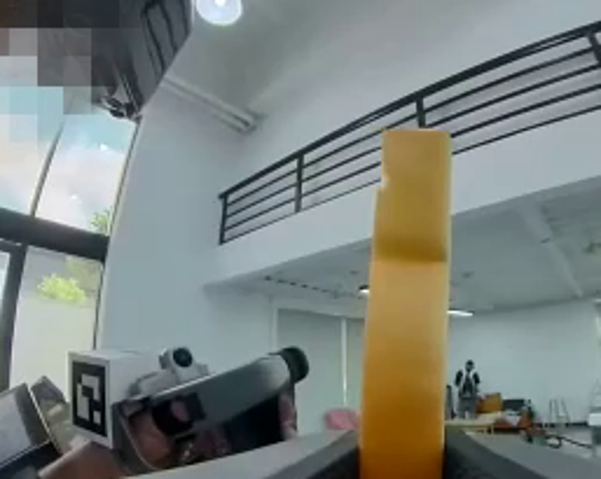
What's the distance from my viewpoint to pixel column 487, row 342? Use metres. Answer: Estimated at 6.641 m.
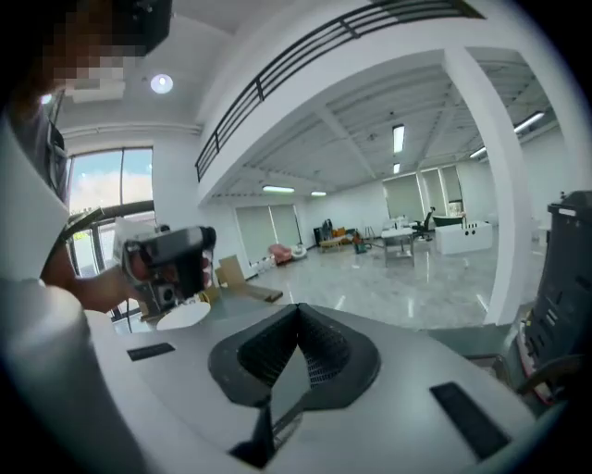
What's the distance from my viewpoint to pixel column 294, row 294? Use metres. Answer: Estimated at 3.002 m.
